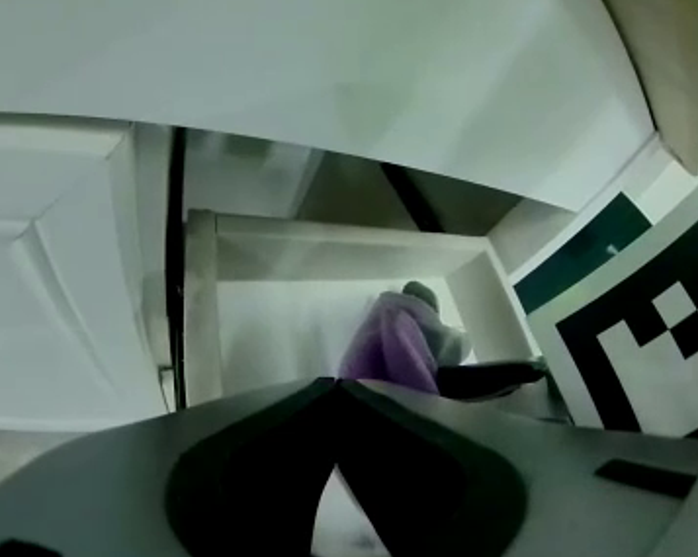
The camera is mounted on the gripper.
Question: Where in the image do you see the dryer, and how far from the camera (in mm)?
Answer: Can't see any dryer

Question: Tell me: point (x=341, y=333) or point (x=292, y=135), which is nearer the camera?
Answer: Point (x=292, y=135)

